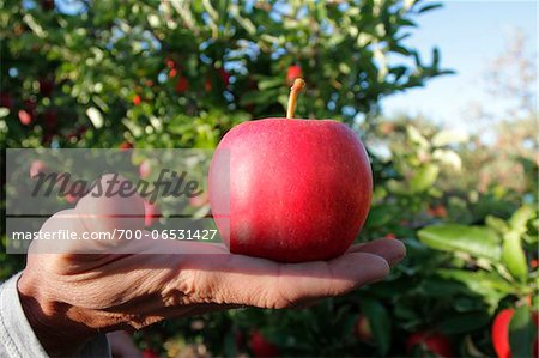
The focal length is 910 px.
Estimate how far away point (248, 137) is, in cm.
46.1
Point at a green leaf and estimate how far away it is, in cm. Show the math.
Location: (462, 240)
Edge pixels: (418, 232), (498, 246)
Size in the image = √((498 - 418)² + (246 - 232)²) = 81 px
Physical size ≈ 6.3 cm
Distance from the camera = focal length × physical size / size in the image = 910 × 6.3 / 81 = 70.8 cm
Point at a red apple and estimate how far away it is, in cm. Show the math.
Location: (290, 187)
Edge pixels: (211, 194), (371, 182)
Size in the image = √((371 - 211)² + (194 - 182)²) = 160 px
Physical size ≈ 7.9 cm
Distance from the camera = focal length × physical size / size in the image = 910 × 7.9 / 160 = 44.9 cm
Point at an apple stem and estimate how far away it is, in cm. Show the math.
Location: (294, 96)
Edge pixels: (288, 119), (300, 78)
Size in the image = √((300 - 288)² + (119 - 78)²) = 43 px
Physical size ≈ 2.2 cm
Distance from the camera = focal length × physical size / size in the image = 910 × 2.2 / 43 = 46.6 cm
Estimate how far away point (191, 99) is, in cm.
89.5
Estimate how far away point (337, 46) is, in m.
0.824
